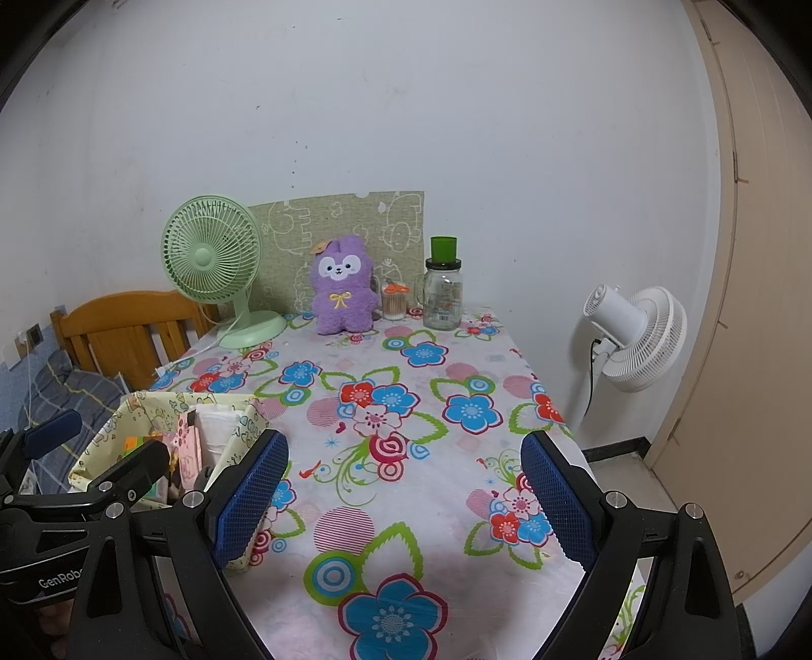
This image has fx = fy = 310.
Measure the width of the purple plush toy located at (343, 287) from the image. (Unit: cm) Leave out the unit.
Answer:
12.6
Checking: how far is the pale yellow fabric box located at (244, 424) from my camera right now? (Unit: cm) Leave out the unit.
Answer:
25.6
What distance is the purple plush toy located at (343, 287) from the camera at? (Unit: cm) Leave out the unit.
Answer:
62.6
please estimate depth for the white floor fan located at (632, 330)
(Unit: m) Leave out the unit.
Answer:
0.604
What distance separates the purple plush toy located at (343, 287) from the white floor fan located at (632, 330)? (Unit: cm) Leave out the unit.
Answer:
67.9
